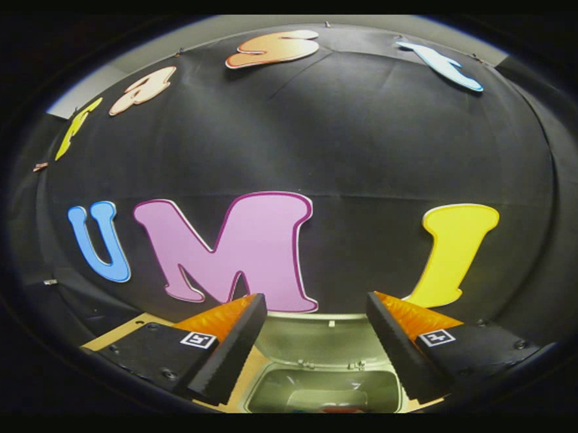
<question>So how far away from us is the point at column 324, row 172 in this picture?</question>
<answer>26.3 centimetres</answer>
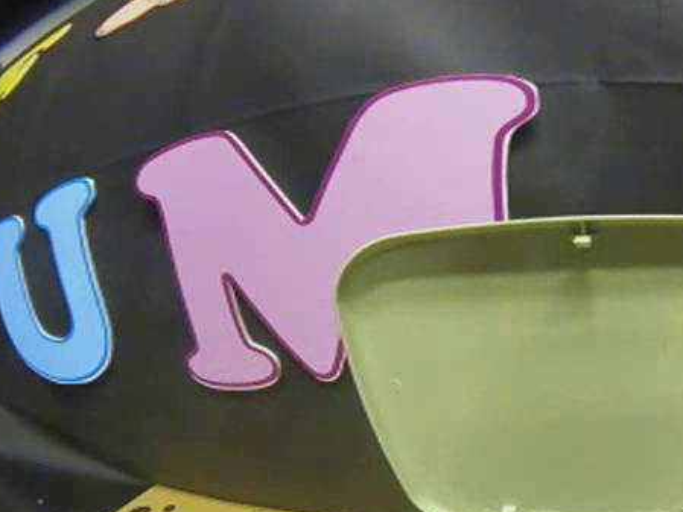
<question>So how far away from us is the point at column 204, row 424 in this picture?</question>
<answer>55.3 centimetres</answer>
